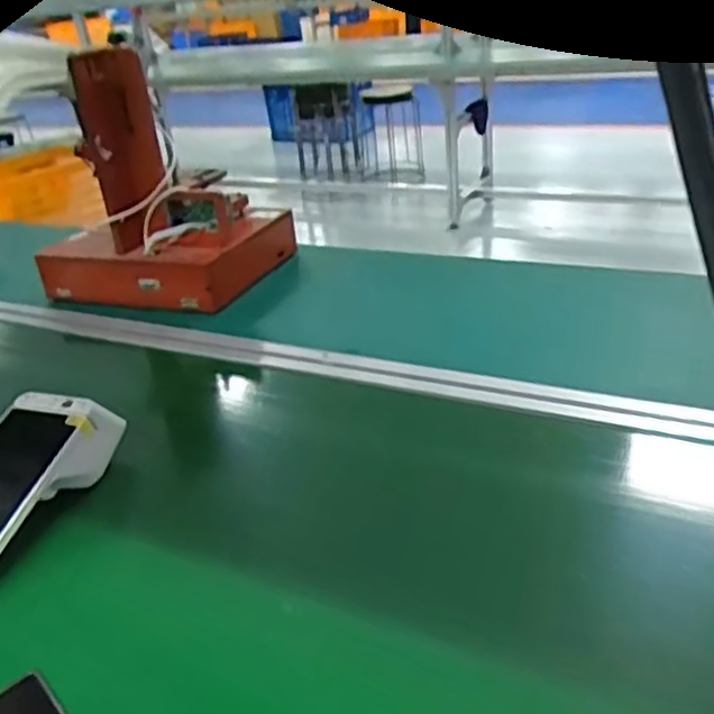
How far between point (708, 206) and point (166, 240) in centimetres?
85.0

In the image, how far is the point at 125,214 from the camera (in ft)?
2.930

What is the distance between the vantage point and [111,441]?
63.4cm

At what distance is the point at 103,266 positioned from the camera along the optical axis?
0.936m

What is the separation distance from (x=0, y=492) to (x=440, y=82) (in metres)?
2.305

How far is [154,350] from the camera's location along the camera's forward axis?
101.3cm

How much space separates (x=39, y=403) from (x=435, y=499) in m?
0.680

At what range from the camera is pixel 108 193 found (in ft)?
2.955

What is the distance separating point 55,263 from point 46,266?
0.020 m

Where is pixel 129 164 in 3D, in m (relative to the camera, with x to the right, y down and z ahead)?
(-0.282, -0.239, 0.914)

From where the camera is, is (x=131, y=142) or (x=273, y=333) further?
(x=273, y=333)

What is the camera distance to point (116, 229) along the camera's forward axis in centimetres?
91.3

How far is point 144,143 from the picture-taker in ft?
2.972

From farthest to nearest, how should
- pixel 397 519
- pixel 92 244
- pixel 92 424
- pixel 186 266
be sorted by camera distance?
pixel 397 519, pixel 92 244, pixel 186 266, pixel 92 424

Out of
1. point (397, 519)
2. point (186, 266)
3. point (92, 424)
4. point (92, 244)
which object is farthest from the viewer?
point (397, 519)

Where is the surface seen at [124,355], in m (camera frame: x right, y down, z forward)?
(-0.324, -0.002, 1.023)

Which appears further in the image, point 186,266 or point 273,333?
point 273,333

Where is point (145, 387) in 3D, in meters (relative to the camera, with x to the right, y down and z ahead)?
(-0.296, 0.043, 1.031)

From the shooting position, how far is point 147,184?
913 millimetres

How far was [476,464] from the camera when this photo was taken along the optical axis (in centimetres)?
119.5

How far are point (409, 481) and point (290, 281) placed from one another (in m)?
0.350

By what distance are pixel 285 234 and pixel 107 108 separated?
26.4 cm

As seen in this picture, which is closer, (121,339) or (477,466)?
(121,339)
